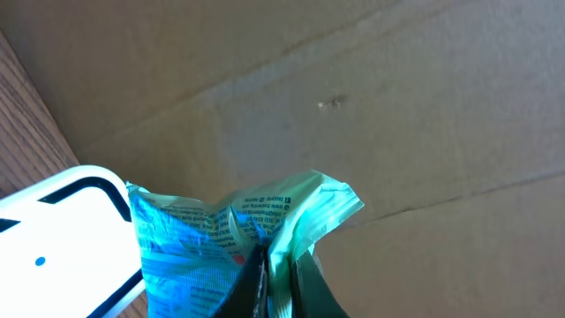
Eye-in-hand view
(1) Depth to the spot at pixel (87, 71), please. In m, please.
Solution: 0.248m
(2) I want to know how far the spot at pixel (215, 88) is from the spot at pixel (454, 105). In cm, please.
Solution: 17.7cm
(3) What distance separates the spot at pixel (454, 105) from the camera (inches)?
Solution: 7.8in
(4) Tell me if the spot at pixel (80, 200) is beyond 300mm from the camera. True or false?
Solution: false
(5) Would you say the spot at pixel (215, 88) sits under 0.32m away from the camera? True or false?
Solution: true
